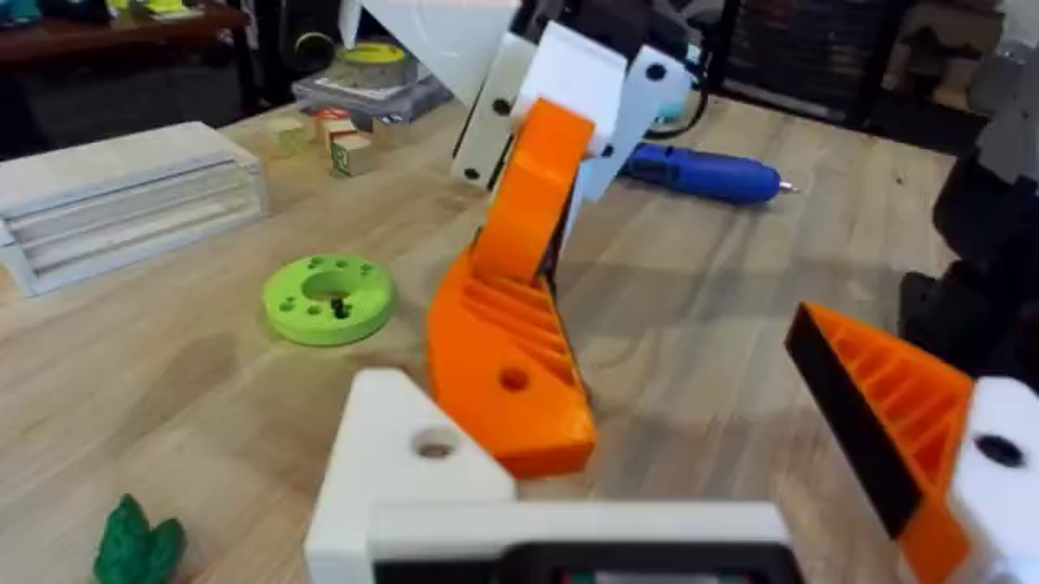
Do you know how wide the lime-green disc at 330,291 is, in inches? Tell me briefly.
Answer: The estimated width of the lime-green disc at 330,291 is 3.4 in.
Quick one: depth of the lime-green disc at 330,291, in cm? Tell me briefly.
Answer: The distance between the lens and the lime-green disc at 330,291 is 44.0 cm.
